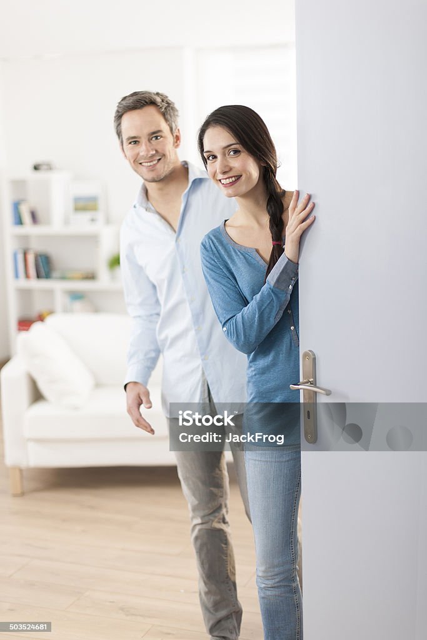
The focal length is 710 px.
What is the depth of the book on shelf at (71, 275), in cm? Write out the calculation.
Endpoints: (52, 274), (96, 276)
Real span ≈ 38.0 cm
Apparent span = sqrt((96 - 52)^2 + (276 - 274)^2) = 44 px
Distance from the camera = focal length * real span / apparent span = 710 * 38.0 / 44 = 613.2 cm
